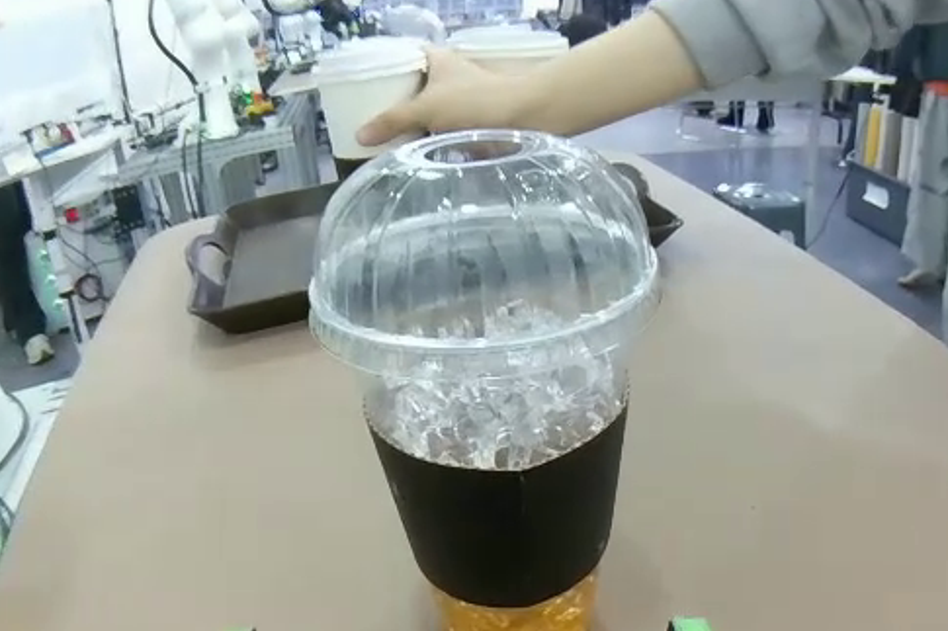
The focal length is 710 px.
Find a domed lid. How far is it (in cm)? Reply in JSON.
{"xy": [485, 252], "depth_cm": 15.3}
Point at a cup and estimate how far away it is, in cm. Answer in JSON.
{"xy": [489, 311], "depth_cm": 15.3}
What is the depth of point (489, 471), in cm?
17.5
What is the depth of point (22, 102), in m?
1.588
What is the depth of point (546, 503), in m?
0.187
